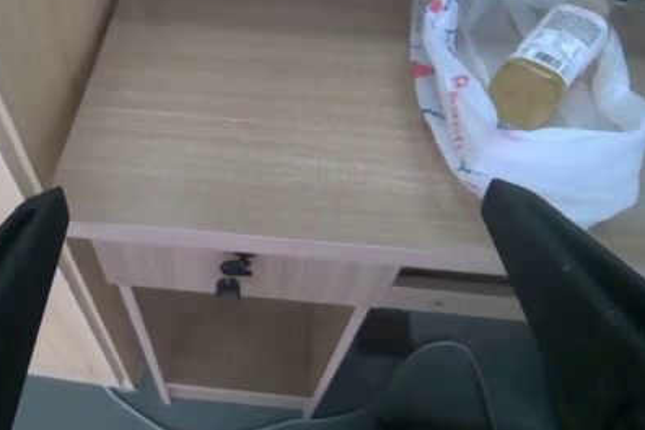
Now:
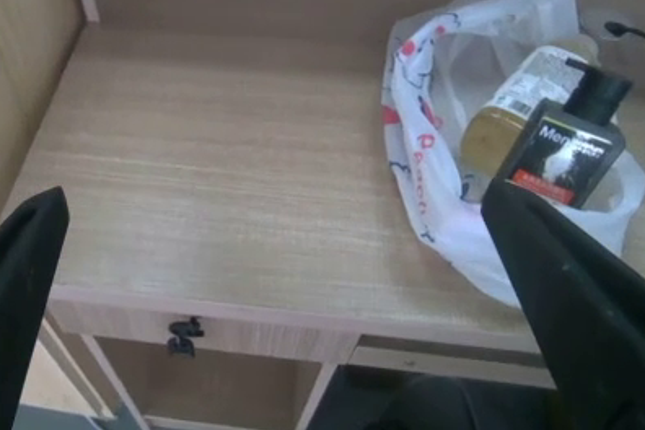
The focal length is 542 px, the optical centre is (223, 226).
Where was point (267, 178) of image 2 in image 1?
[307, 128]
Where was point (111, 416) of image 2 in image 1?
[131, 387]
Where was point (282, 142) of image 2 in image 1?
[318, 96]
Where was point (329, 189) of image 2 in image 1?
[365, 137]
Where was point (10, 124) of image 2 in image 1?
[61, 81]
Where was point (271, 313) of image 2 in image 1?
[319, 246]
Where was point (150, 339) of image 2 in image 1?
[192, 287]
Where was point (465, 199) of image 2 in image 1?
[501, 127]
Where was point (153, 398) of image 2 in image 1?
[177, 364]
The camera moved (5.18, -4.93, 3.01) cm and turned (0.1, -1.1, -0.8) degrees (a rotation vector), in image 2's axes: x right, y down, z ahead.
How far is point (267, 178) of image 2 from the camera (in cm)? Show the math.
Match in image 1: (307, 128)
Lens distortion: small
Without the rotation = (307, 128) rotated by (-0.1, 1.1, 0.8) degrees = (319, 130)
Parallax in x = 319 - 267 = 52 px
Pixels from centre = 319 - 223 = 96 px
Depth = (focal length * move right - pixels from centre * move ahead) / parallax = (542 * 5.18 - 96 * 3.01) / 52 = (2807.56 - 288.96) / 52 = 2518.6 / 52 = 48.4 cm
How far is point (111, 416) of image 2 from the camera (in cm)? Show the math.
Match in image 1: (131, 387)
Lens distortion: small
Without the rotation = (131, 387) rotated by (-0.1, 1.1, 0.8) degrees = (139, 386)
Parallax in y = 386 - 416 = -30 px
Pixels from centre = 386 - 226 = 160 px
Depth = (focal length * move down - pixels from centre * move ahead) / parallax = (542 * (-4.93) - 160 * 3.01) / (-30) = (-2672.06 - 481.6) / (-30) = -3153.66 / (-30) = 105.1 cm
